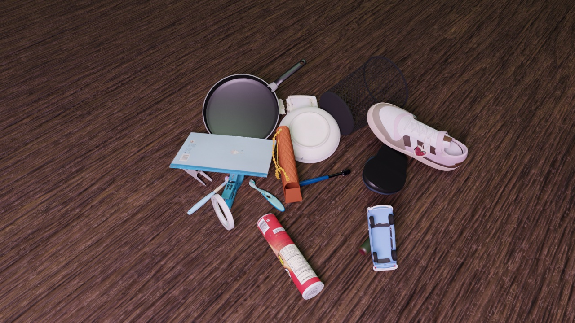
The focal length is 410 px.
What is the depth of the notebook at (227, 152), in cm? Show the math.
Edge pixels: (178, 150), (271, 160)
True size parallel to the image plane ≈ 25.2 cm
Size in the image = √((271 - 178)² + (160 - 150)²) = 94 px
Depth = focal length × true size / size in the image = 410 × 25.2 / 94 = 109.9 cm
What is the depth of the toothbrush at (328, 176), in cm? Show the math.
Edge pixels: (299, 184), (350, 171)
True size parallel to the image plane ≈ 14.5 cm
Size in the image = √((350 - 299)² + (184 - 171)²) = 53 px
Depth = focal length × true size / size in the image = 410 × 14.5 / 53 = 112.2 cm
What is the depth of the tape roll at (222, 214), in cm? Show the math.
Edge pixels: (213, 195), (232, 228)
True size parallel to the image plane ≈ 9.3 cm
Size in the image = √((232 - 213)² + (228 - 195)²) = 38 px
Depth = focal length × true size / size in the image = 410 × 9.3 / 38 = 100.3 cm
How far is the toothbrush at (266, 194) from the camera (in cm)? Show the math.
Edge pixels: (249, 179), (284, 210)
True size parallel to the image plane ≈ 12.2 cm
Size in the image = √((284 - 249)² + (210 - 179)²) = 47 px
Depth = focal length × true size / size in the image = 410 × 12.2 / 47 = 106.4 cm
